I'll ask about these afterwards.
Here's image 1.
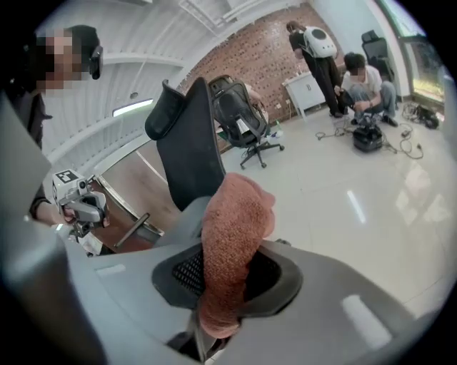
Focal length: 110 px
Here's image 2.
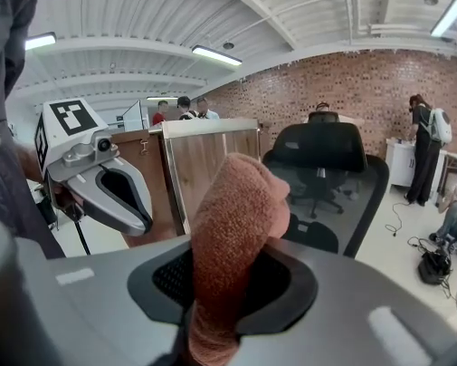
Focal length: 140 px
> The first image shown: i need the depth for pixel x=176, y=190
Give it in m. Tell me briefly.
0.561 m.
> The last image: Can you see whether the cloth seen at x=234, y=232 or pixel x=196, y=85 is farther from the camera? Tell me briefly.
Pixel x=196, y=85, it's more distant.
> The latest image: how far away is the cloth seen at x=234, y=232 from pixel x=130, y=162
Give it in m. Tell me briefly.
roughly 0.591 m
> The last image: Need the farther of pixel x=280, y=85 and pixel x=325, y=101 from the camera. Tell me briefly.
Pixel x=280, y=85, I'd say.
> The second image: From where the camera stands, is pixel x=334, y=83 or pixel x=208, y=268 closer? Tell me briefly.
Looks like pixel x=208, y=268.
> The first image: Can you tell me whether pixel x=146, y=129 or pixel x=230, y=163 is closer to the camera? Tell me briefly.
That's pixel x=146, y=129.
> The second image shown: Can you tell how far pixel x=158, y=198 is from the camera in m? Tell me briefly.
About 0.624 m from the camera.
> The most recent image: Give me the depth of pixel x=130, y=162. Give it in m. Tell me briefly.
Maybe 0.486 m.
